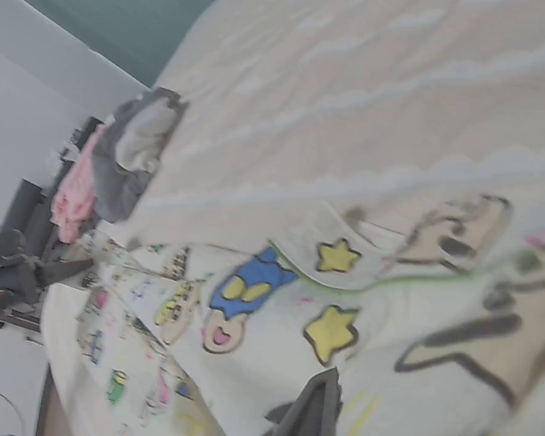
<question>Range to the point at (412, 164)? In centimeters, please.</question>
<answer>15.1cm, roughly.</answer>
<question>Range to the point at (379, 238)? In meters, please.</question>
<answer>Depth: 0.149m.</answer>
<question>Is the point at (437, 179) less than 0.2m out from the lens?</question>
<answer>Yes</answer>
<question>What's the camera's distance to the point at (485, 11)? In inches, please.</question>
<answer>It's 5.9in away.</answer>
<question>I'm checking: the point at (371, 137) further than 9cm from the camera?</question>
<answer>Yes</answer>
